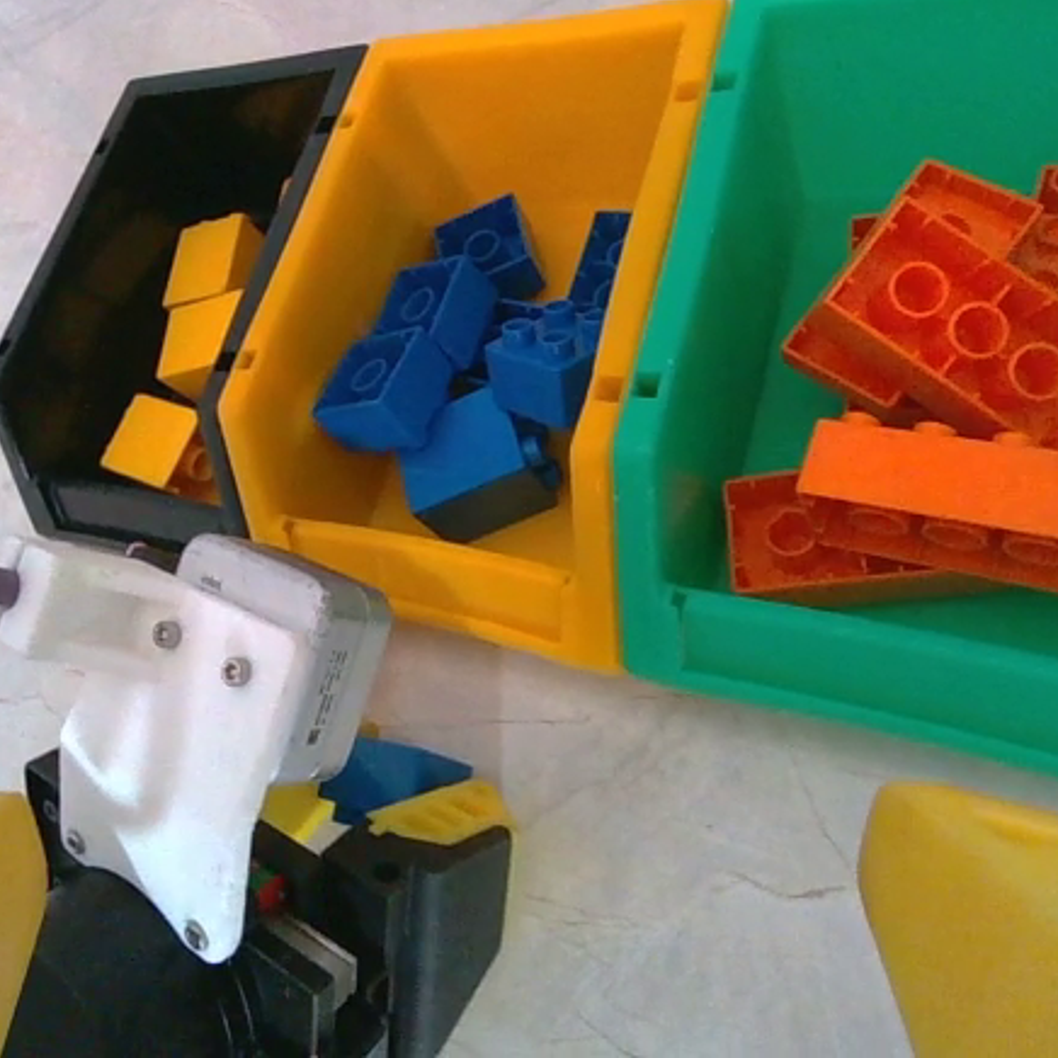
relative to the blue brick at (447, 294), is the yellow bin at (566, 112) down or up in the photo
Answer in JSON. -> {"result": "up"}
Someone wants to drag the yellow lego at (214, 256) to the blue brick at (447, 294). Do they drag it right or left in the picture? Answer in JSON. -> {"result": "right"}
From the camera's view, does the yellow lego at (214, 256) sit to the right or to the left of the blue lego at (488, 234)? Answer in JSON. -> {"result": "left"}
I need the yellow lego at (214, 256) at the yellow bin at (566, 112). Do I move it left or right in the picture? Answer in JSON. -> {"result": "right"}
